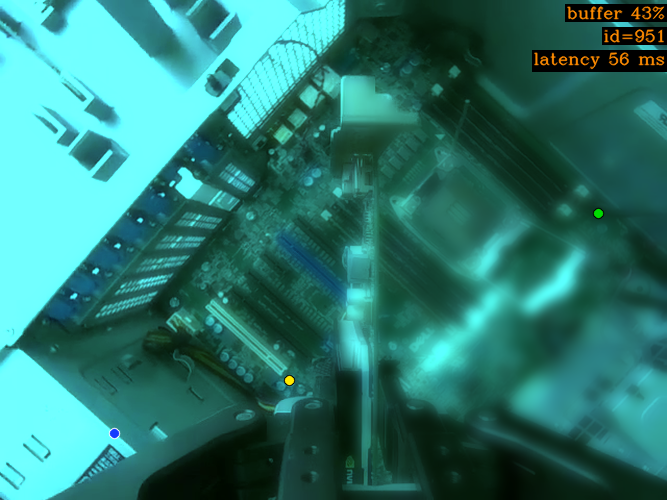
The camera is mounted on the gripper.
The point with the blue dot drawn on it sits 0.21 meters from the camera.
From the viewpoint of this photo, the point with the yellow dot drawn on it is 0.35 meters away.
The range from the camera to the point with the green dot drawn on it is 0.35 meters.
